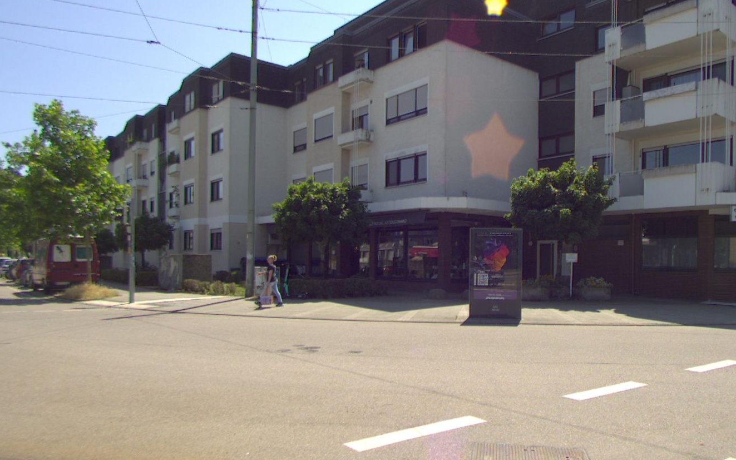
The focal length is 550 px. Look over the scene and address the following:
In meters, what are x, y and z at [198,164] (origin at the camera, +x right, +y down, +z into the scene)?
(-10.00, -3.72, 34.49)

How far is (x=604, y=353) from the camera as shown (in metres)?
8.71

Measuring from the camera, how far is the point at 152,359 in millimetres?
8620

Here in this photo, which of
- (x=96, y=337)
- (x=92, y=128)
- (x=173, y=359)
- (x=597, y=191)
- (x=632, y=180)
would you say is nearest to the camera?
(x=173, y=359)

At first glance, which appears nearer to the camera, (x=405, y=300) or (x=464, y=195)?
(x=405, y=300)

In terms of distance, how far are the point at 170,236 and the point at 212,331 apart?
30.5 metres

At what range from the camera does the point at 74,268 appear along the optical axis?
25115 millimetres

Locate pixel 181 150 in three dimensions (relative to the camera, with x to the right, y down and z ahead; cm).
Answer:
(-1167, -482, 3678)

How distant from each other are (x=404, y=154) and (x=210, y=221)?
47.8 ft

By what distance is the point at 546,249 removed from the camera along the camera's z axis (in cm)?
2536

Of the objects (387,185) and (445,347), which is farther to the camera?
(387,185)

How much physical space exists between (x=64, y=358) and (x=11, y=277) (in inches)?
1482

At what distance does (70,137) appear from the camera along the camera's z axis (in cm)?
2222

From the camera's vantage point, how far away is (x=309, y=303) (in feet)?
59.9

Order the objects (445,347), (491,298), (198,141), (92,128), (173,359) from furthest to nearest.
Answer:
(198,141) > (92,128) > (491,298) > (445,347) > (173,359)

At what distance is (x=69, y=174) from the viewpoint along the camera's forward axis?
22.1m

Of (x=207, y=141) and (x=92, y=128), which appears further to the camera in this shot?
(x=207, y=141)

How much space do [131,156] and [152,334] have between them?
39.2 m

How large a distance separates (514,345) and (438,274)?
1269 cm

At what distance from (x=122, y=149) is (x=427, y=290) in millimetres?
36124

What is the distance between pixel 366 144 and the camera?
26.9 meters

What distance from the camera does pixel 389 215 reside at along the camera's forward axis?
22908 millimetres

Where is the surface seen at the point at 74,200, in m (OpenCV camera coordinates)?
(-10.63, -1.00, 21.57)
